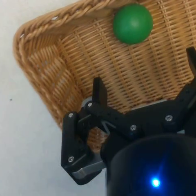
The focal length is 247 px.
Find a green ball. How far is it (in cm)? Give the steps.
Position in the image: (133, 23)
Opposite edges: (112, 24), (152, 24)
Span in the image = 152 − 112 = 40 px
True span ≈ 4.4 cm
Distance = focal length × true span / span in the image = 247 × 4.4 / 40 = 27.2 cm
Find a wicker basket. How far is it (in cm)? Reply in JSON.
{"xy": [40, 65], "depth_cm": 28.6}
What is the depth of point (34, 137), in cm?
40.9
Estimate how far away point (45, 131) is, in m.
0.402
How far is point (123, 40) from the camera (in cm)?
28.3
